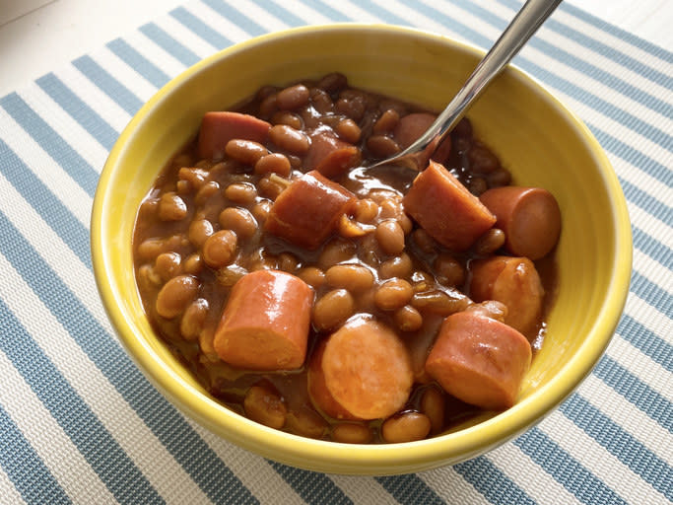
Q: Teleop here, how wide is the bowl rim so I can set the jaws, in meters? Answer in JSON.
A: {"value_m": 0.130}
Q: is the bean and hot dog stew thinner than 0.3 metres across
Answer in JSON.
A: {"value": true}
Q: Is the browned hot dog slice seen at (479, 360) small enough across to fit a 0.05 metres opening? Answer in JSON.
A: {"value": true}
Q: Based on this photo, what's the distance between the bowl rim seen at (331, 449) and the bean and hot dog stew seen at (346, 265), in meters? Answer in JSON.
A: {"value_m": 0.060}
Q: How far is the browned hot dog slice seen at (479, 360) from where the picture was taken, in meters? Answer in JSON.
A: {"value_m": 0.264}
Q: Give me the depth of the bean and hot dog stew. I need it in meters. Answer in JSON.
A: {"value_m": 0.286}
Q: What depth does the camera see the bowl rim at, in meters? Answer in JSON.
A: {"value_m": 0.245}
